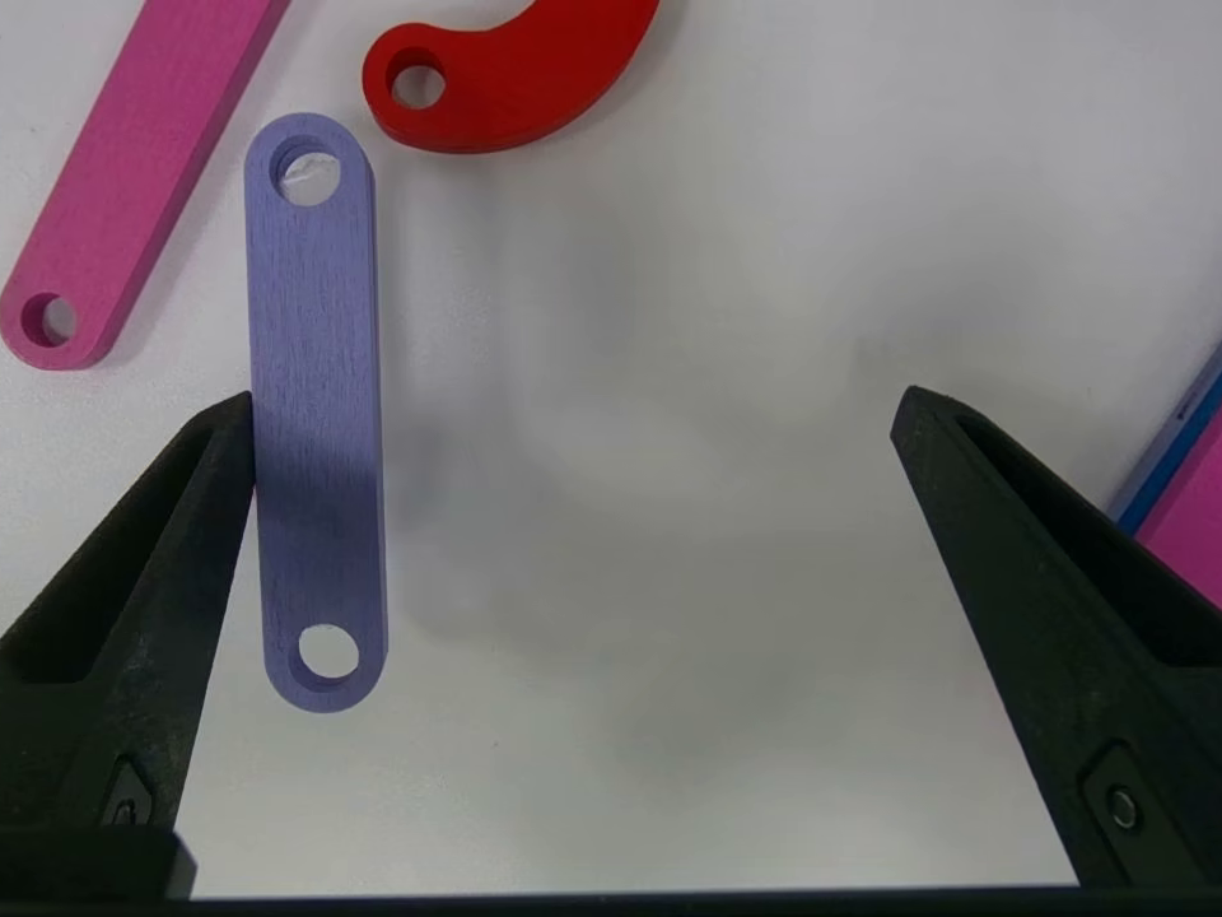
What's the distance to the short purple strip seen at (315,408) from the camera position? Tell me briefly.
The short purple strip seen at (315,408) sits 12.0cm from the camera.
What's the distance to the pink strip seen at (143,180) from the camera position? Tell me briefly.
The pink strip seen at (143,180) sits 13.6cm from the camera.
What's the distance to the red C-curve from the camera position? Tell me briefly.
The red C-curve sits 13.7cm from the camera.
To grasp the short purple strip seen at (315,408), what opening width is needed? Tell me briefly.
The estimated width of the short purple strip seen at (315,408) is 1.9cm.
how long the short purple strip seen at (315,408) in real life
Tell me briefly.
End to end, the short purple strip seen at (315,408) spans about 8.6cm.
